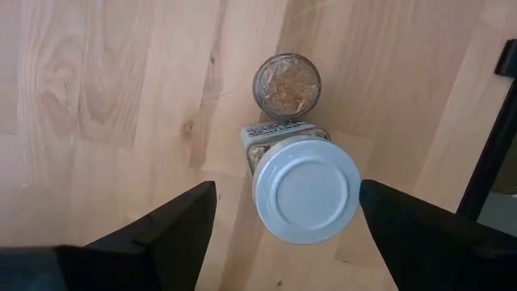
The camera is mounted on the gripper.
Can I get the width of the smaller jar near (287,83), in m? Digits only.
0.039
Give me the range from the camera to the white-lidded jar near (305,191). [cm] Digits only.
10.4
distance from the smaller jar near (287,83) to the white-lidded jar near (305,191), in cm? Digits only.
6.7
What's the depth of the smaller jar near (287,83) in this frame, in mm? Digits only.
145
